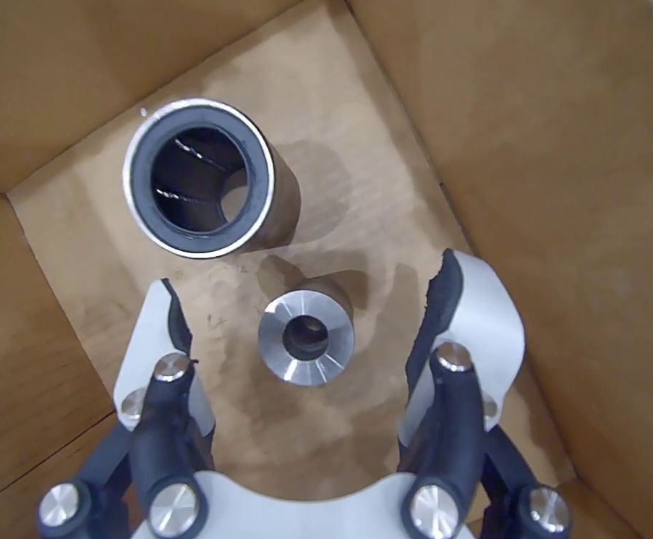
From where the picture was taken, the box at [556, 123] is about eight centimetres away.
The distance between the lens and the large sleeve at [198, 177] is fourteen centimetres.
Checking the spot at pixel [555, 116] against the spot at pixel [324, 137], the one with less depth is the spot at pixel [555, 116].
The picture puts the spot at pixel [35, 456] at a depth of fourteen centimetres.
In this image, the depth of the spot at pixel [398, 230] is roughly eighteen centimetres.
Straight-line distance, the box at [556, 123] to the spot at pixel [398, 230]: ten centimetres.
